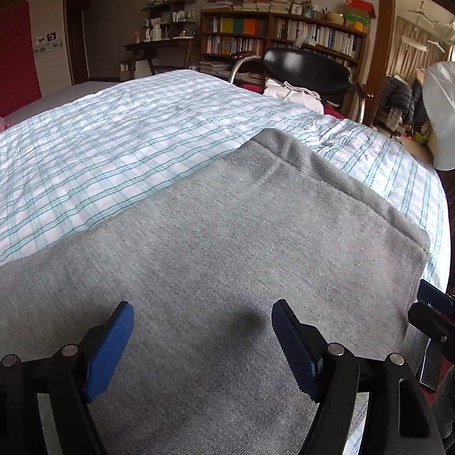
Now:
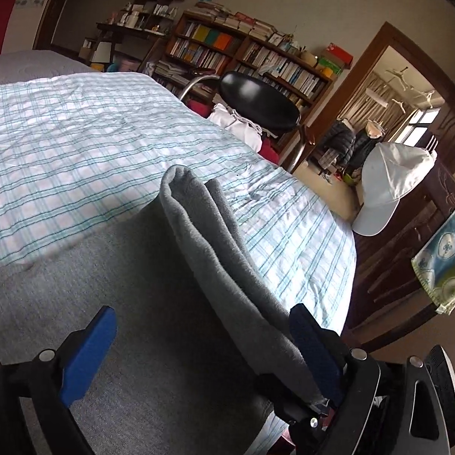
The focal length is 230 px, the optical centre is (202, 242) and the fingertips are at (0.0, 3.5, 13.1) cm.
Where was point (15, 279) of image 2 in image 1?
[75, 239]
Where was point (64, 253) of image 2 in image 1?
[127, 208]
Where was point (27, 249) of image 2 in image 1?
[92, 220]
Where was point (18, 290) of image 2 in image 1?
[77, 248]
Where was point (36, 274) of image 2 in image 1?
[96, 230]
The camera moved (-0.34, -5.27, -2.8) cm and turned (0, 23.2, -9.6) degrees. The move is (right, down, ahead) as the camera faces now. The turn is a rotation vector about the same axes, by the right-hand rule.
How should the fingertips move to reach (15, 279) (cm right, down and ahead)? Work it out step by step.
Match in image 1: (75, 239)
Lens distortion: too large to triangulate
Estimated depth ~ 13.6 cm
Right of the camera ~ -14.8 cm
Down from the camera ~ 2.9 cm
Offset = (right, down, depth) - fingertips = (-14.8, 2.9, 13.6) - (0.0, 3.5, 13.1) = (-14.8, -0.6, 0.5) cm
If I closed now, would that point be between the fingertips? no
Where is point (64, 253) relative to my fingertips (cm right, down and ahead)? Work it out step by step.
Match in image 1: (127, 208)
Lens distortion: significant, but it mostly cancels in the depth
Without the rotation = (127, 208) rotated by (0, -23.2, 9.6) degrees = (10, 175)
Disparity in y = 175 - 253 = -78 px
Pixels from centre = 175 - 242 = -67 px
Depth = (focal length * move down - pixels from centre * move ahead) / disparity = (230 * (-5.27) - (-67) * (-2.8)) / (-78) = (-1212.1 - 187.6) / (-78) = -1399.7 / (-78) = 17.9 cm
Right of the camera ~ -12.4 cm
Down from the camera ~ 1.0 cm
Offset = (right, down, depth) - fingertips = (-12.4, 1.0, 17.9) - (0.0, 3.5, 13.1) = (-12.4, -2.5, 4.8) cm
If I closed now, would that point be between the fingertips? no
